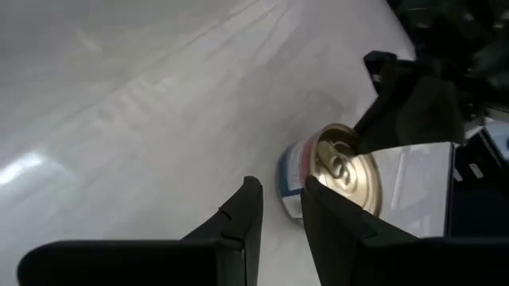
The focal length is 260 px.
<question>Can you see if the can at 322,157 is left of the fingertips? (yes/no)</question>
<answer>no</answer>
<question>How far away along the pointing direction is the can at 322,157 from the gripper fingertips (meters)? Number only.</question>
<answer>0.081</answer>
